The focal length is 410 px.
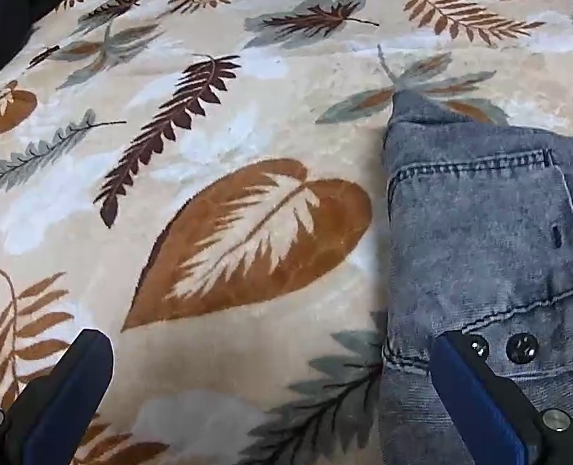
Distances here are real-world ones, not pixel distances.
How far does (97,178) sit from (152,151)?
0.052m

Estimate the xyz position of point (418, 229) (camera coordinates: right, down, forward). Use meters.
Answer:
(0.064, -0.001, 0.192)

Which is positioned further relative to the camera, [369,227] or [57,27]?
[57,27]

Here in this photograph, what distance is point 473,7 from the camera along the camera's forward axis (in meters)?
0.397

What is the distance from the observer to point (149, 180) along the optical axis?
0.300 metres

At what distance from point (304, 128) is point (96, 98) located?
0.237 metres

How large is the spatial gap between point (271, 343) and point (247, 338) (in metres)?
0.013

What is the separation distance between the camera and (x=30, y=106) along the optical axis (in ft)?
1.324

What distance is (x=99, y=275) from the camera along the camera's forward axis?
0.250m

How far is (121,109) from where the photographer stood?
36.6 cm

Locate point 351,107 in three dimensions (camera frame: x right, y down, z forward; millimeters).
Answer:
(54, -101, 320)

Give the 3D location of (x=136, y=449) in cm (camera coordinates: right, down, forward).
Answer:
(-7.9, 11.8, 18.8)

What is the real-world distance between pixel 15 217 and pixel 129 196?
11.7 centimetres

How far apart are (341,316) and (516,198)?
0.109 m

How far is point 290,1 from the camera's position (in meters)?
0.468

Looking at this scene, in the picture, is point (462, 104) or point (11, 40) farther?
point (11, 40)

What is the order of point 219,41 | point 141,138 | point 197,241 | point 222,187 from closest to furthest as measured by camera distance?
point 197,241, point 222,187, point 141,138, point 219,41

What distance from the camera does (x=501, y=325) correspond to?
0.160 metres

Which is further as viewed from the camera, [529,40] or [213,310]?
[529,40]

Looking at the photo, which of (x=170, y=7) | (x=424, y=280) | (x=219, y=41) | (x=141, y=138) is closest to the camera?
(x=424, y=280)

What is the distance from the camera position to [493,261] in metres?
0.172

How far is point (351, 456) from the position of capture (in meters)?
0.174

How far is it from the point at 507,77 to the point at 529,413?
0.337 metres
